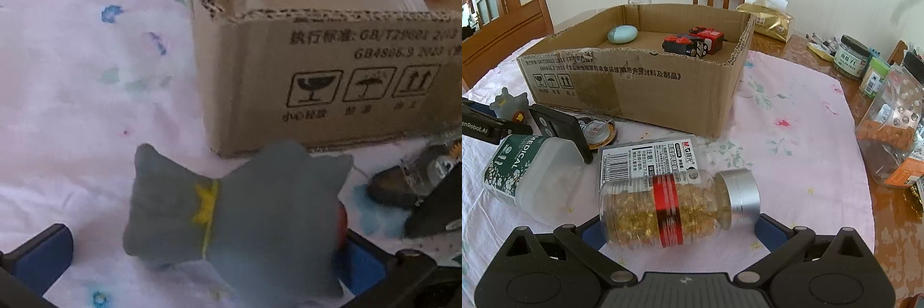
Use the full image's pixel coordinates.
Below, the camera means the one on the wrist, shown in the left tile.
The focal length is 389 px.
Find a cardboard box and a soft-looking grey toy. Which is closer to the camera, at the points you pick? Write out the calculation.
Cardboard box: at (386, 78), depth ≈ 13.9 cm
Soft-looking grey toy: at (235, 221), depth ≈ 11.8 cm
Compare the depths: 11.8 < 13.9
Answer: soft-looking grey toy
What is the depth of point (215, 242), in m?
0.12
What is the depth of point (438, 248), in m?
0.14
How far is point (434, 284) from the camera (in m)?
0.08
